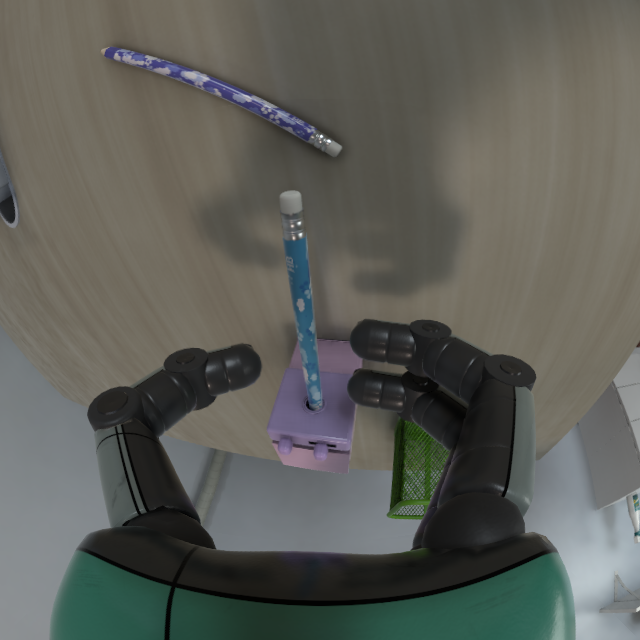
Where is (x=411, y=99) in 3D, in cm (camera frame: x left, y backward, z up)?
(-3.8, -8.9, 9.3)

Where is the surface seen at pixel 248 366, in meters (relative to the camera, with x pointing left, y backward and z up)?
(0.027, -0.104, -0.018)

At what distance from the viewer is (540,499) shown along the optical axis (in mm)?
913

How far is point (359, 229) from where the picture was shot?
0.137 metres

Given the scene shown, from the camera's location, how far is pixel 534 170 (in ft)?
0.306

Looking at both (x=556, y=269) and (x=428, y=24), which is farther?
(x=556, y=269)

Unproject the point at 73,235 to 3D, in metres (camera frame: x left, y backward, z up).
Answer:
(0.211, -0.169, 0.072)

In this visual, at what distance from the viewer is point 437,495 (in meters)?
0.062

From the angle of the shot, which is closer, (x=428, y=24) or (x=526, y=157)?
(x=428, y=24)

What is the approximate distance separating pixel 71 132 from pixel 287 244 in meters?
0.192

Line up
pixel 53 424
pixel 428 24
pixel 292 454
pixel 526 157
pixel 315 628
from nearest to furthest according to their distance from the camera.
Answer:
pixel 315 628
pixel 428 24
pixel 526 157
pixel 292 454
pixel 53 424

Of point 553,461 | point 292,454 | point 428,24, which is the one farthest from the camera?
point 553,461

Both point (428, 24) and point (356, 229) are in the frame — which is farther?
point (356, 229)

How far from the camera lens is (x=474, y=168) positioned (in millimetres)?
103

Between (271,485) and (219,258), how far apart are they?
60.07 inches

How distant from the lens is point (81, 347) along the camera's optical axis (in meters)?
0.306

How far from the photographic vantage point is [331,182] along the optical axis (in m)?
0.123

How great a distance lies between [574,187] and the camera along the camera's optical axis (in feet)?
0.296

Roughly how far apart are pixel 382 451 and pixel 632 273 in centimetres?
31.8

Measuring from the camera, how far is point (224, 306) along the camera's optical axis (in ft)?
0.630

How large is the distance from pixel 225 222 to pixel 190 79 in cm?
8.2

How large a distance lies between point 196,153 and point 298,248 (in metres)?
0.093

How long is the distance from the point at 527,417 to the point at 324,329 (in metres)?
0.147
